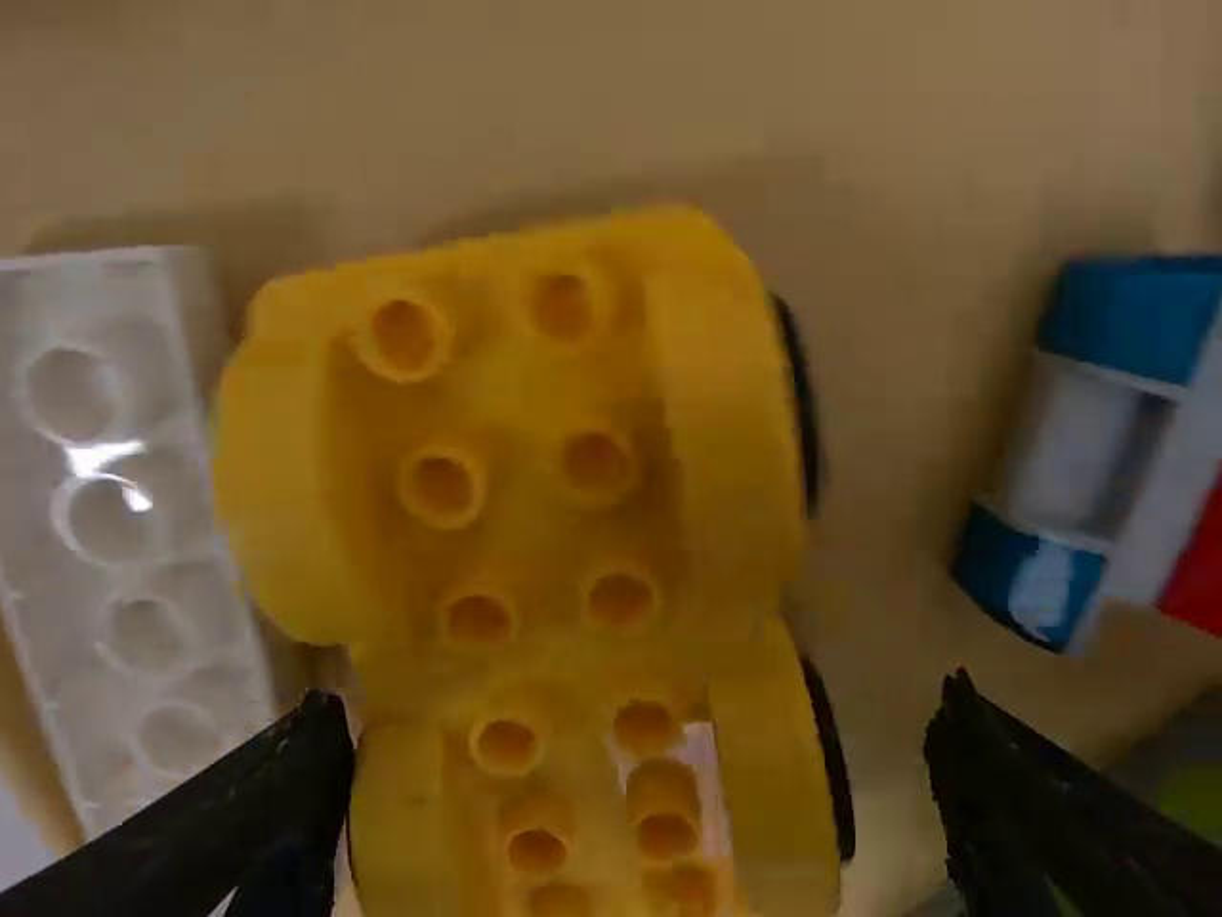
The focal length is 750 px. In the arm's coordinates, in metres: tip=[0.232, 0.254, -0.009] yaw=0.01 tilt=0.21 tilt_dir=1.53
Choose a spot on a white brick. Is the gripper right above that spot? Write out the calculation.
White brick: pixel (146, 535)
Where the gripper would land: (631, 736)
Offset right in the image: about -0.059 m
Offset up in the image: about 0.027 m
Image right, in the arm's axes = (cos(yaw), sin(yaw)) = (cos(0.01), sin(0.01)) = (1.000, 0.010)
Image up, in the arm's axes = (-sin(yaw), cos(yaw)) = (-0.010, 1.000)
Move = offset right * image right + offset up * image up = -0.059 * (1.000, 0.010) + 0.027 * (-0.010, 1.000) = (-0.059, 0.026) m
Target = tip + move = (0.232, 0.254) + (-0.059, 0.026) = (0.173, 0.280) m
Distance to move = sqrt((-0.059)^2 + 0.026^2) = 0.064 m
Lined up (within 0.02 m)? 0.064 >= 0.02, so no
